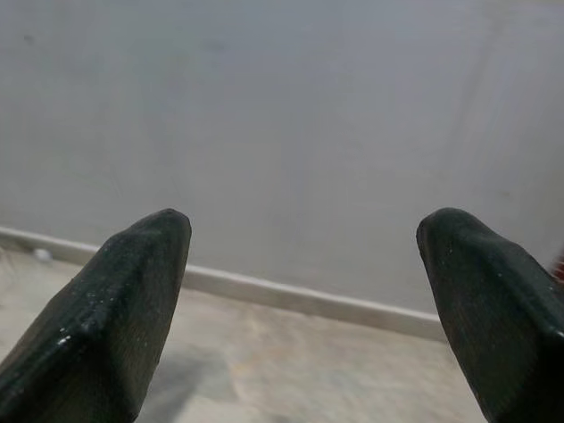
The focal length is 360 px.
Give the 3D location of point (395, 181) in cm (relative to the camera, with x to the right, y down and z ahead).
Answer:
(23.9, -6.2, 75.2)

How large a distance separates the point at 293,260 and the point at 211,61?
493 mm

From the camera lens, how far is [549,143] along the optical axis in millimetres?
692

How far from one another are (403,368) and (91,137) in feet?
2.993

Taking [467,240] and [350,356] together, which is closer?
[467,240]

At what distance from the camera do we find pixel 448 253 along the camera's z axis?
0.083 m

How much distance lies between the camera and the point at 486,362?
6.8cm

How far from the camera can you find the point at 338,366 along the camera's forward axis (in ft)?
2.800

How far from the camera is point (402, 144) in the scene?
72.3cm

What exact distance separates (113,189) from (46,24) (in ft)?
1.212

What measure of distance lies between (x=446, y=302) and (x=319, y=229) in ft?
2.446

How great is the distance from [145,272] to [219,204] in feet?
2.570

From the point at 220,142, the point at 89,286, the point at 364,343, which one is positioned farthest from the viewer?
the point at 364,343

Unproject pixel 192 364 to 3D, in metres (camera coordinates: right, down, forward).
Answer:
(-0.211, 0.360, 0.833)

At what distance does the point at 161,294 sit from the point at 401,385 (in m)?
0.895

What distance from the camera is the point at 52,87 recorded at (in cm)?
76.3

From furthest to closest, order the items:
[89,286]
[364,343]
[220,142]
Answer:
[364,343] → [220,142] → [89,286]

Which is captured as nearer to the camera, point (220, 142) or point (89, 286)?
point (89, 286)

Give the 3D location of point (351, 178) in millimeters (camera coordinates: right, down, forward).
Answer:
(146, -70, 758)

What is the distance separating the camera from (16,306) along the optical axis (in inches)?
35.83

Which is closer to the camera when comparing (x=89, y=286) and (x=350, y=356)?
(x=89, y=286)

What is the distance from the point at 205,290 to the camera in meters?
1.007

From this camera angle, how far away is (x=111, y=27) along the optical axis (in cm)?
71.2
